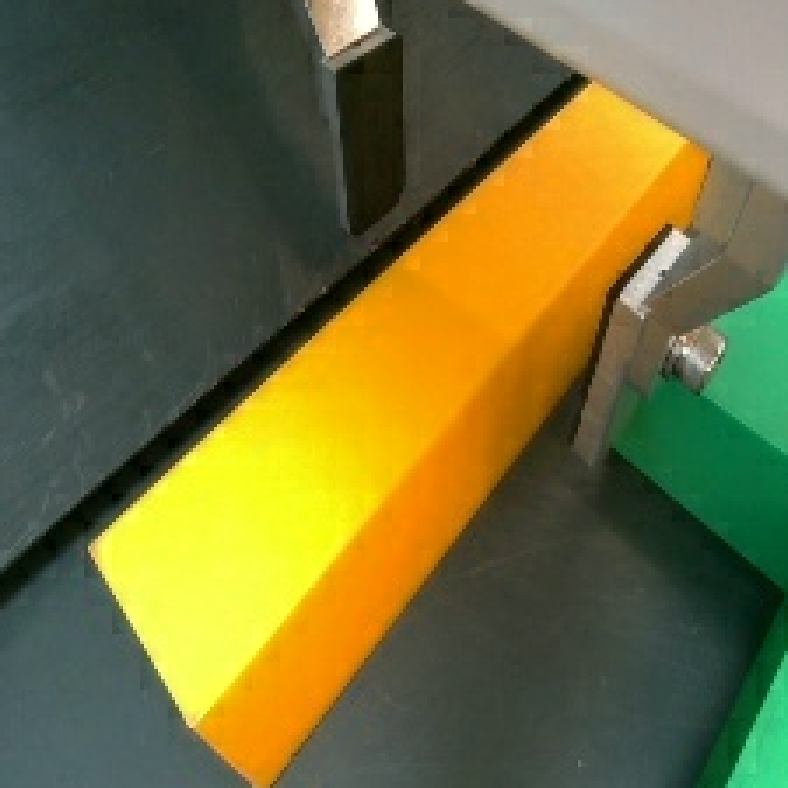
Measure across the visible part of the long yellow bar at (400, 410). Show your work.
Actual span ≈ 5.4 cm
Edge pixels: (311, 343), (496, 482)
Span in pixels = √((496 − 311)² + (482 − 343)²) = 231 px
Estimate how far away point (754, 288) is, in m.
0.091
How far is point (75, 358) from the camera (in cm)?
14.1
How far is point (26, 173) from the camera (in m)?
0.137
